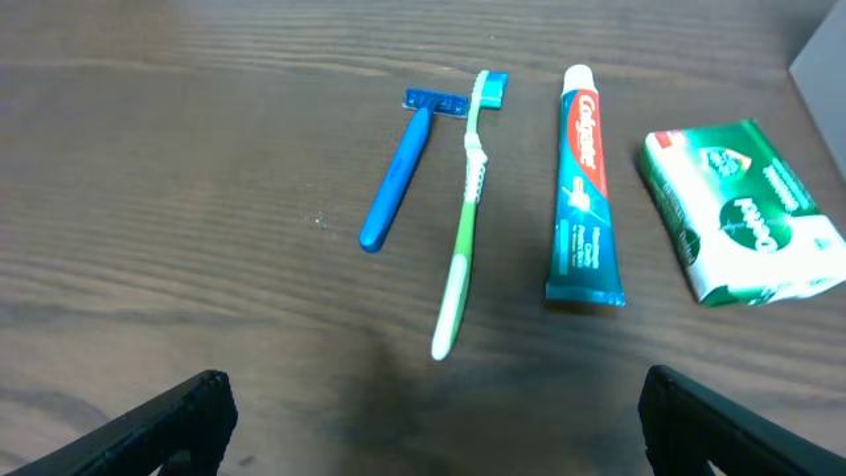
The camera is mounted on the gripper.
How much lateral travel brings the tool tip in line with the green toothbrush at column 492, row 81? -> 4.2 centimetres right
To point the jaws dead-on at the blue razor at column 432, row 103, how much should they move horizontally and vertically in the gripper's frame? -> 0.5 centimetres right / 3.0 centimetres up
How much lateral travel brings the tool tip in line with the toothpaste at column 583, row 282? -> 7.2 centimetres right
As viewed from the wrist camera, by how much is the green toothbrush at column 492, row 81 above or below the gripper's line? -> 4.3 centimetres up
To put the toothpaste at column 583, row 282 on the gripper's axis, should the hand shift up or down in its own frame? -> down
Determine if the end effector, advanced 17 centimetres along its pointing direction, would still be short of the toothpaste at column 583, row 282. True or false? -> false
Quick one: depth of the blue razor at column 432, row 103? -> approx. 26.4 centimetres
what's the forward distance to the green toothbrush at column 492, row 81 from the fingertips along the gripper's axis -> approx. 21.2 centimetres
